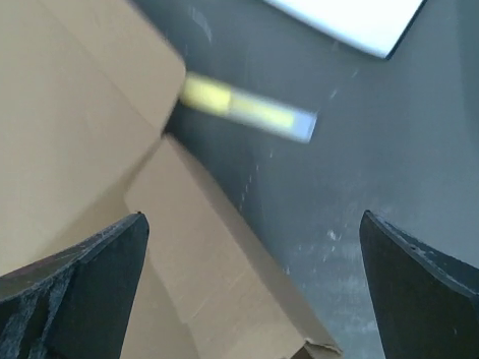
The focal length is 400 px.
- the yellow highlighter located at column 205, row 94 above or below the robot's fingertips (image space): Above
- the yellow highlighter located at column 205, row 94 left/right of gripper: Left
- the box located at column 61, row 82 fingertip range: 255 mm
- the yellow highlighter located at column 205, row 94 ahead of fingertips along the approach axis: 182 mm
